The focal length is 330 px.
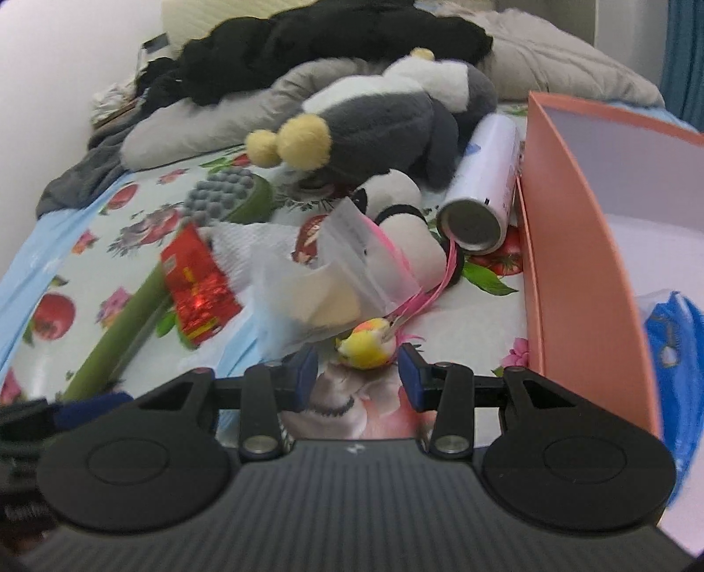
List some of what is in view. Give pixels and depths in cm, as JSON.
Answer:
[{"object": "salmon-coloured box", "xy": [572, 246], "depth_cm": 13.6}, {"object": "white spray can", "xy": [482, 193], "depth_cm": 23.4}]

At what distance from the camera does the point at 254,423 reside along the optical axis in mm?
63

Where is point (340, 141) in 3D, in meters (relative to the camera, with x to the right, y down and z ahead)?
(-0.014, -0.107, 0.254)

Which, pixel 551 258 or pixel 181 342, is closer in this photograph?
pixel 551 258

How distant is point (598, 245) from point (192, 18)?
6.632ft

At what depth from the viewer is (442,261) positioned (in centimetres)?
22.8

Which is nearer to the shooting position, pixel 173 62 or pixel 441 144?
pixel 441 144

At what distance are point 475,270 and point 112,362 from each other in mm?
327

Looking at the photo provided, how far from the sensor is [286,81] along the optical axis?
1.484ft

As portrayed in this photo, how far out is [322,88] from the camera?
45.9cm

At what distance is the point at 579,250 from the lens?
0.127 metres

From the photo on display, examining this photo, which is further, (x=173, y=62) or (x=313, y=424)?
(x=173, y=62)

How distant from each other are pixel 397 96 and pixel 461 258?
16.3 cm

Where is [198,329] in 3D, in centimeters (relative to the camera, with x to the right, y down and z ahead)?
(-12.9, 4.7, 24.0)

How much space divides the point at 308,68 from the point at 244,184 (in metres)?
0.273

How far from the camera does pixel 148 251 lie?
0.341 m

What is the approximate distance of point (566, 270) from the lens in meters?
0.142

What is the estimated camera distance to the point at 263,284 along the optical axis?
0.680ft
